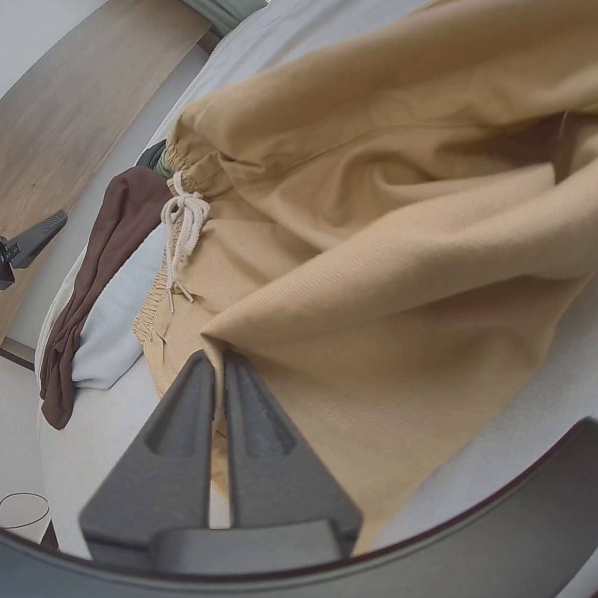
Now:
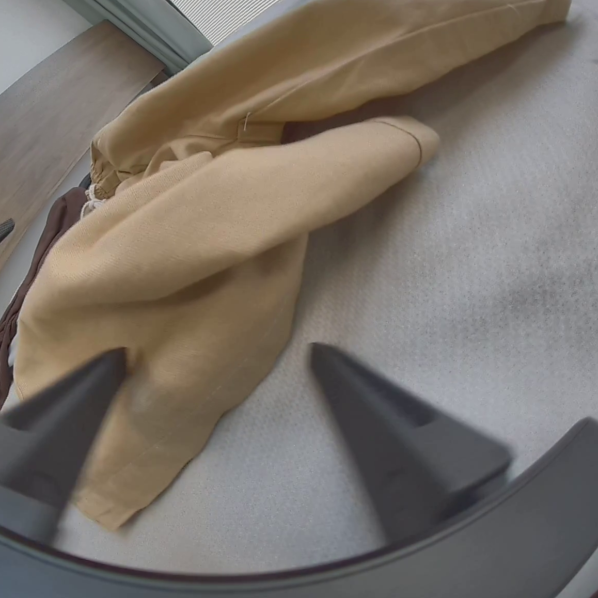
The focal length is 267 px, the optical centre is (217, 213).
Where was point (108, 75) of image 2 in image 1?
[152, 36]
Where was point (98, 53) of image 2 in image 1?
[139, 12]
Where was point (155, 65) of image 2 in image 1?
[201, 23]
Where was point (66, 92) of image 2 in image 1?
[108, 56]
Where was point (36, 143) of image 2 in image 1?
[79, 113]
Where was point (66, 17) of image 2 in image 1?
out of view
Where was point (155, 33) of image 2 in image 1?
out of view
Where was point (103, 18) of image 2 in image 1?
out of view
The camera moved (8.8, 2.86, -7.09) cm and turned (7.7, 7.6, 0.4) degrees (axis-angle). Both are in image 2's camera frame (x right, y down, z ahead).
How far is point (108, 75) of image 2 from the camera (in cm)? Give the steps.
In image 1: (152, 36)
Lens distortion: too large to triangulate
Depth: about 104.1 cm
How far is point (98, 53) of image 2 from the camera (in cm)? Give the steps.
In image 1: (139, 12)
Lens distortion: too large to triangulate
Depth: about 102.7 cm
